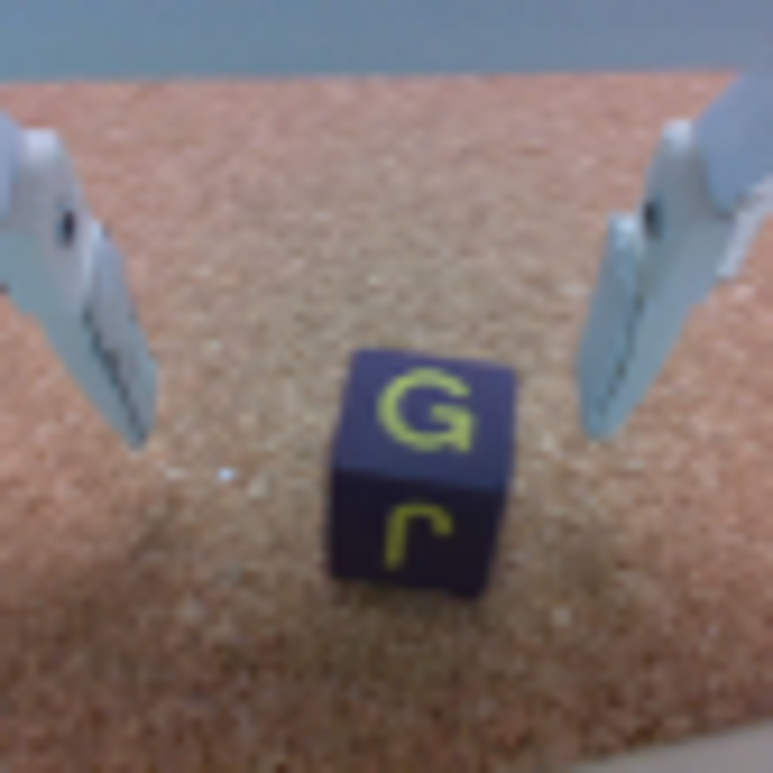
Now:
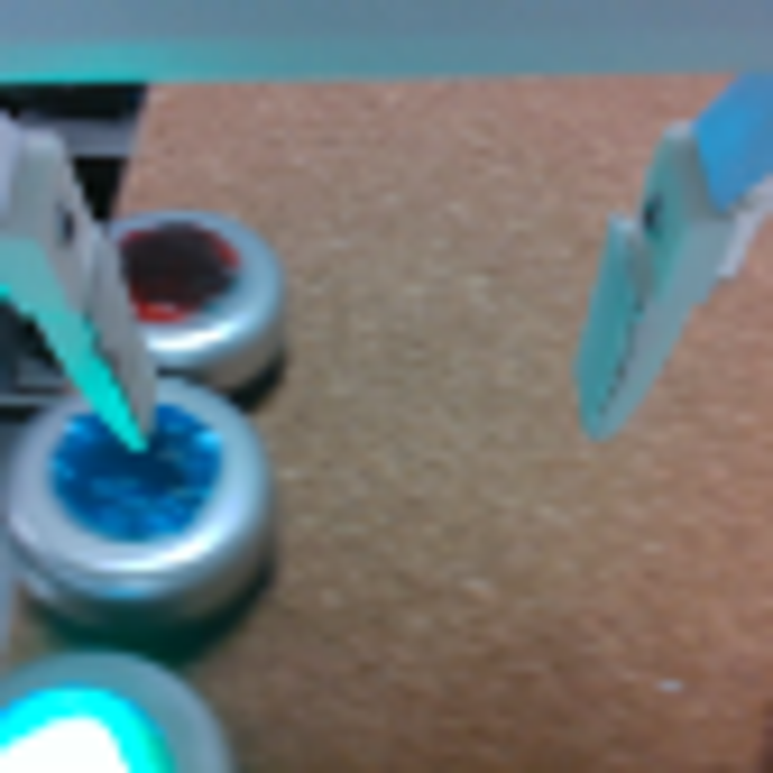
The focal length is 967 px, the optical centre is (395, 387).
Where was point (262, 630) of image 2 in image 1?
out of view
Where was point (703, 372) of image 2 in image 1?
[280, 181]
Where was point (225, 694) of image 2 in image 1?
out of view
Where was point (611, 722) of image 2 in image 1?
[160, 527]
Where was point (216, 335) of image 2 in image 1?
out of view
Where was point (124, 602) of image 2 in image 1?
out of view
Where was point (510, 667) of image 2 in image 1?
[33, 497]
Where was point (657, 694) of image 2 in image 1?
[218, 488]
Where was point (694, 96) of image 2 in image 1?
out of view
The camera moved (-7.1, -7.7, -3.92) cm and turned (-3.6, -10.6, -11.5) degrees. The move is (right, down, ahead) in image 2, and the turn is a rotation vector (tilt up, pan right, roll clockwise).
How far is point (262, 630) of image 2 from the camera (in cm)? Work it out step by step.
Same point in image 1: out of view, so can't triangulate
Depth by eye ≈ 26.6 cm
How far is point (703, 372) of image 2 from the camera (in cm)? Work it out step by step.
Same point in image 1: (280, 181)
Lens distortion: small
With the camera's turn undone = (280, 181) rotated by (3.6, 10.6, 11.5) degrees = (508, 116)
Shift in y = 116 − 372 = -256 px
Pixels from centre = 116 − 387 = -271 px
Depth = (focal length × move down − pixels from centre × move ahead) / shift = (967 × (-7.7) − (-271) × (-3.92)) / (-256) = (-7445.9 − 1062.32) / (-256) = -8508.22 / (-256) = 33.2 cm
